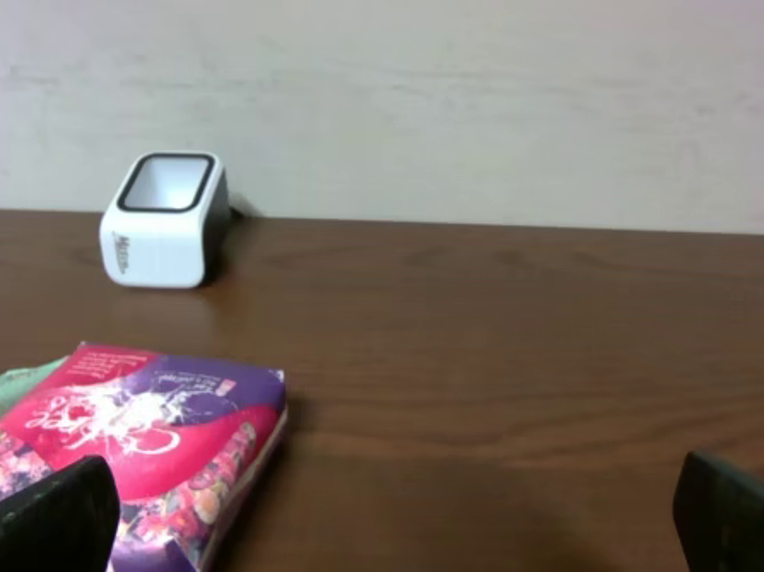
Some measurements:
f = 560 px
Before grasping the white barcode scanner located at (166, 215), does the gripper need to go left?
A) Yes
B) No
A)
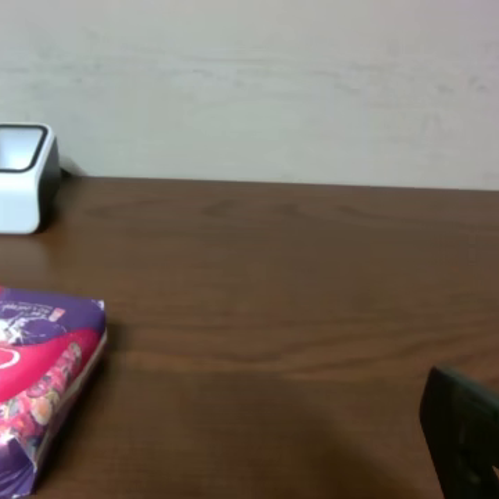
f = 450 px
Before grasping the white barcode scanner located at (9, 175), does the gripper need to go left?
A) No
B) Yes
B)
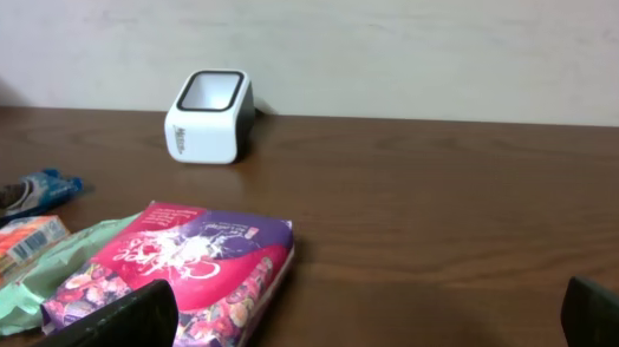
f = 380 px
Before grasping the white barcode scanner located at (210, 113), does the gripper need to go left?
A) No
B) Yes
B)
